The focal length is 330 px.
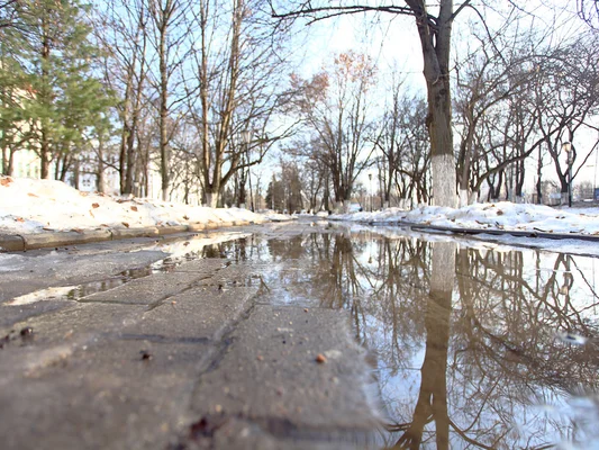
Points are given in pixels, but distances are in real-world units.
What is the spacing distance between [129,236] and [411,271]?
20.1 feet

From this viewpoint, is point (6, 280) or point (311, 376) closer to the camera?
point (311, 376)

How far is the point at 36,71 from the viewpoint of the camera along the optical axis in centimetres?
923

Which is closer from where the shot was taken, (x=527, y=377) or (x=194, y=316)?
(x=527, y=377)

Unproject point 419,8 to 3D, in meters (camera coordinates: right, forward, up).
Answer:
(3.37, 9.29, 6.06)

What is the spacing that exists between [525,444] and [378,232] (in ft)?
32.9

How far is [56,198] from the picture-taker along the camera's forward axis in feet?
22.7

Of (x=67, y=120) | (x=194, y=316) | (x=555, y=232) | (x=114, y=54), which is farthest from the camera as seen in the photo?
(x=114, y=54)

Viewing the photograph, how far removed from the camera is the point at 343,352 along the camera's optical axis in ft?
5.02

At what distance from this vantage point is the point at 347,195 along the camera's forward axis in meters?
31.4

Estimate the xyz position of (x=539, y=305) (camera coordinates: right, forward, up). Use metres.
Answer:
(1.79, 2.47, -0.60)

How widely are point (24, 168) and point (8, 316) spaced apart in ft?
200

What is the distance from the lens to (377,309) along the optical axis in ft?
7.64

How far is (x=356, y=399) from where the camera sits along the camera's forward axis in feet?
3.77

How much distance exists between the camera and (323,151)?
33270 millimetres

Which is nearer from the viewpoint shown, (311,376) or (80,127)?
(311,376)

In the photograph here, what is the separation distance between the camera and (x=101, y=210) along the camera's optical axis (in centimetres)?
774

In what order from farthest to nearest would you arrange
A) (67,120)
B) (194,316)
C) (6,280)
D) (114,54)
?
(114,54)
(67,120)
(6,280)
(194,316)

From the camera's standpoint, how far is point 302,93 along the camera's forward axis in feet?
52.8

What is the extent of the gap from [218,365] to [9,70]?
10564 millimetres

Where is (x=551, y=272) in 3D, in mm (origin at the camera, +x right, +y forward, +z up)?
(2675, 3537, -507)

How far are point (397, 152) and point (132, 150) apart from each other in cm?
2290

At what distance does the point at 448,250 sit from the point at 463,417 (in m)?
4.54
